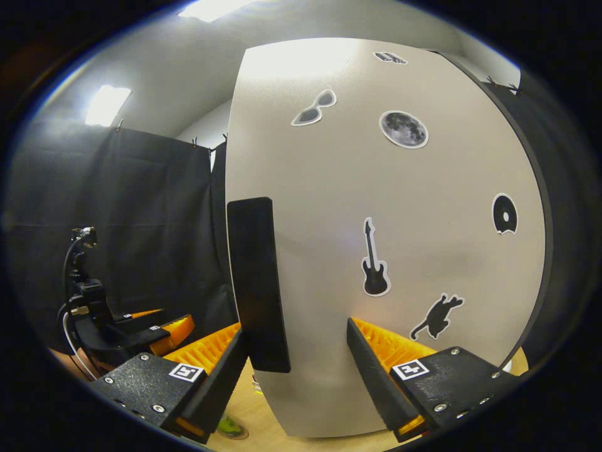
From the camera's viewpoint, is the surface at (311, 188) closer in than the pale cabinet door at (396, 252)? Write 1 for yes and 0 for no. 0
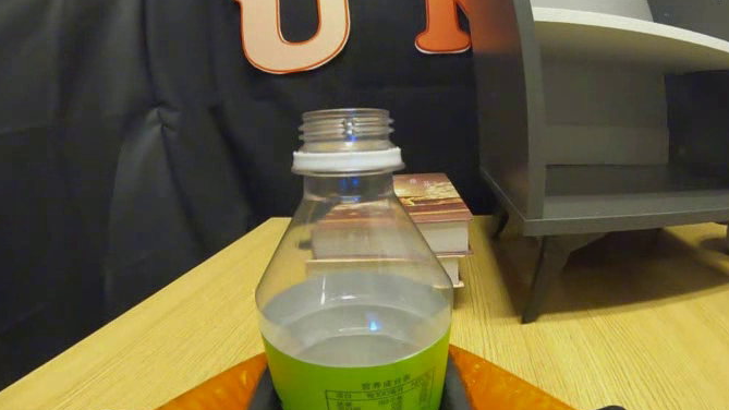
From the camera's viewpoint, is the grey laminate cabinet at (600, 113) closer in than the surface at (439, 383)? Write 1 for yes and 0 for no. 0
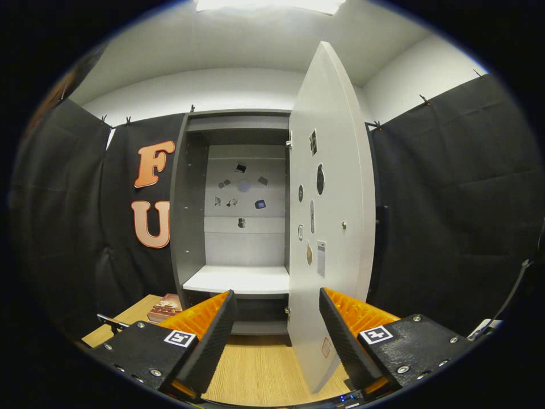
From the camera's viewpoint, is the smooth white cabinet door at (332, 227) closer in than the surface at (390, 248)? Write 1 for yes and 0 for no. 1
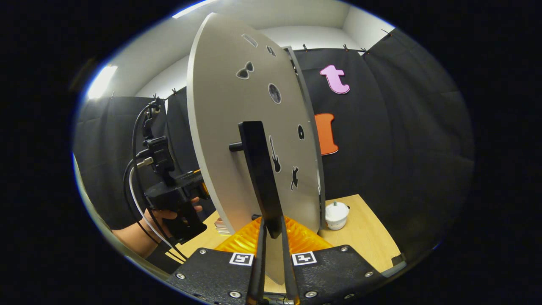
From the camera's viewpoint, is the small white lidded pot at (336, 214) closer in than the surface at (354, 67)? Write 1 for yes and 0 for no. 1
